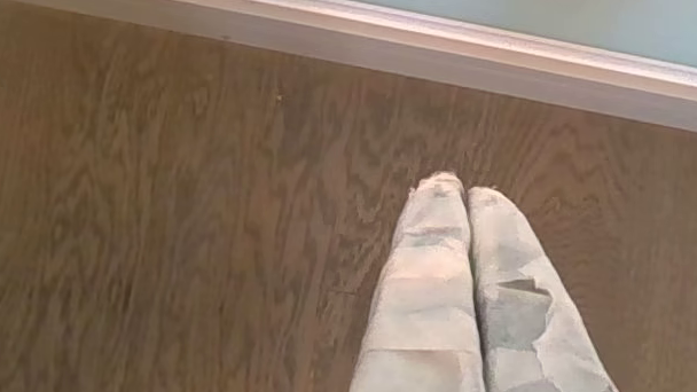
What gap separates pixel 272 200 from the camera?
71.6 centimetres

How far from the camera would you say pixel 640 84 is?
0.682 m

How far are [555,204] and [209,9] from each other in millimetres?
384

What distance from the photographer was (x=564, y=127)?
2.444ft

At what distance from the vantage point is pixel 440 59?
0.722 metres

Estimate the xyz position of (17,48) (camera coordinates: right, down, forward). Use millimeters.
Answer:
(-326, -144, 759)

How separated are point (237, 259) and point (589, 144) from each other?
1.206 feet

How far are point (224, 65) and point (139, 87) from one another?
0.280 ft

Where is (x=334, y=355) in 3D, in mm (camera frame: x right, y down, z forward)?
(-13, 147, 673)

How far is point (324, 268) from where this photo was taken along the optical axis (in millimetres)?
697

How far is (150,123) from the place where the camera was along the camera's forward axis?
738mm

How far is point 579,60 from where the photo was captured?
2.219 feet

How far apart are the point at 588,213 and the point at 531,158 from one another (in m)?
0.079

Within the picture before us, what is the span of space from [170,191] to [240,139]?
8.4 centimetres

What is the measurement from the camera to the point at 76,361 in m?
0.667

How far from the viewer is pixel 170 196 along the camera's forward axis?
715 mm

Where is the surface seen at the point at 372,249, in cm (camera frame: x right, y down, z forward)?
(2.3, 5.1, 70.3)

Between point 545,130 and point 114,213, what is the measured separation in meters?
0.429
